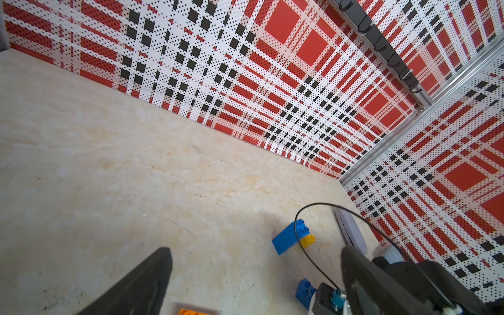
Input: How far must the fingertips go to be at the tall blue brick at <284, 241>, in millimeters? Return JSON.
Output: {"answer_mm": 306}
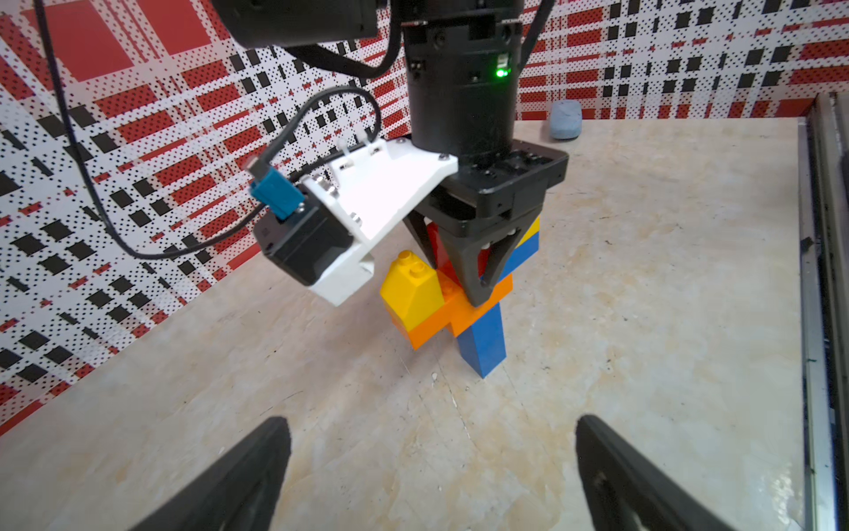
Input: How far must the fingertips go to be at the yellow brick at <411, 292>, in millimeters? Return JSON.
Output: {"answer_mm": 92}
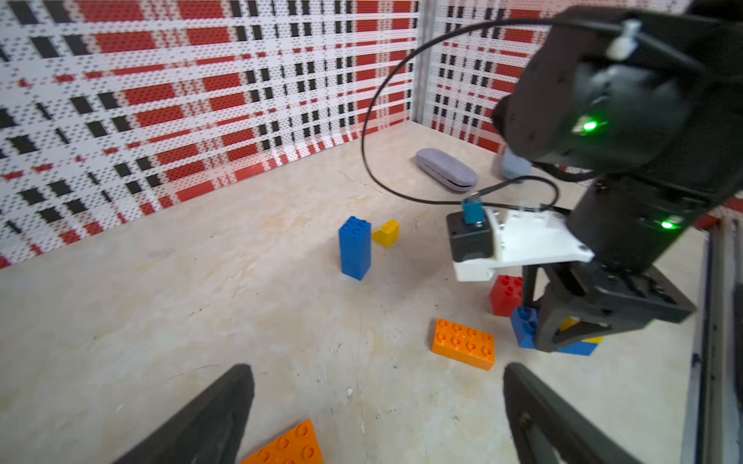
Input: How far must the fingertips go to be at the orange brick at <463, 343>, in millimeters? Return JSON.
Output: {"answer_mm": 223}
